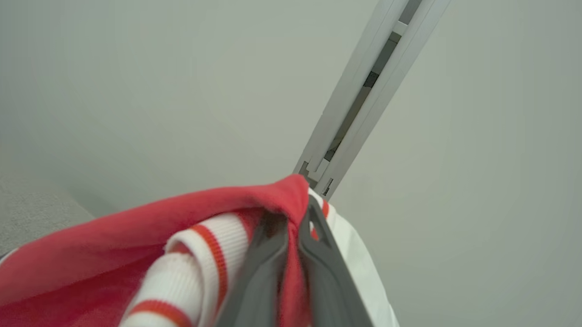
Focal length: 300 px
Need depth of the garment at 78,299 from the camera.
Options: 12.5 cm | 7.0 cm | 22.5 cm | 3.9 cm

12.5 cm

Report the depth value at point 338,35.
Options: 23.7 cm | 93.9 cm | 47.2 cm | 187.0 cm

47.2 cm

Could you estimate how far point 166,43 is from the camera?
Options: 103.8 cm | 32.5 cm | 58.1 cm

58.1 cm

